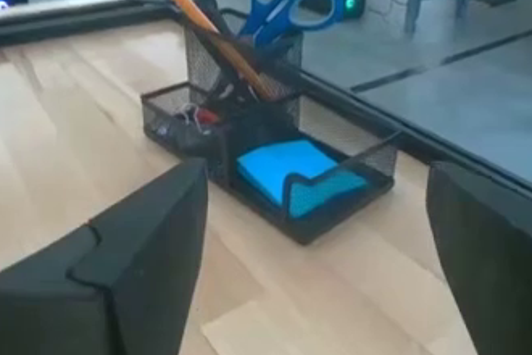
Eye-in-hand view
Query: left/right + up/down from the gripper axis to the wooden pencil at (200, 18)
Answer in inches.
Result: Left 2.8 inches / down 1.4 inches
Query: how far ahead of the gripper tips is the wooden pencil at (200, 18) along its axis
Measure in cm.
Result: Approx. 35.8 centimeters
